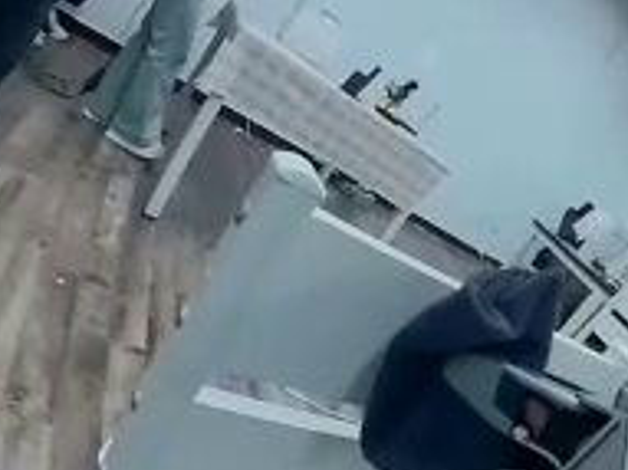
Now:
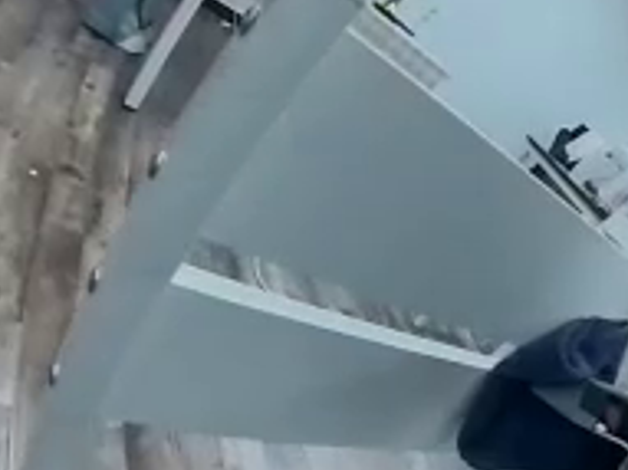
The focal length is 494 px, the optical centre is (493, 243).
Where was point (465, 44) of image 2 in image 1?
[470, 140]
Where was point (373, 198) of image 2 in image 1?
[351, 331]
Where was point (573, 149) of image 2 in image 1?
[581, 228]
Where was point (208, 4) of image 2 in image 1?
[223, 115]
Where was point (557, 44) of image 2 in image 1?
[556, 128]
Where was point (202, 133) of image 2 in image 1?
[216, 295]
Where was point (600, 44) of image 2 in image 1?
[598, 124]
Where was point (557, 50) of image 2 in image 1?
[557, 135]
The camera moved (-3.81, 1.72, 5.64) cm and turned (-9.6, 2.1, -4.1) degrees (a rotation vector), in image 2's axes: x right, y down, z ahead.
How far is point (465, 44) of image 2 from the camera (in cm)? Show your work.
In image 1: (470, 140)
Lens distortion: too large to triangulate
Estimated depth ~ 371.5 cm
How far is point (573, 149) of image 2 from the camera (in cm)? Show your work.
In image 1: (581, 228)
Lens distortion: small
With the camera's turn undone = (581, 228) rotated by (9.6, -2.1, 4.1) degrees = (568, 150)
Shift in x = 568 - 573 = -5 px, too small to triangulate
Estimated depth ~ 433.1 cm
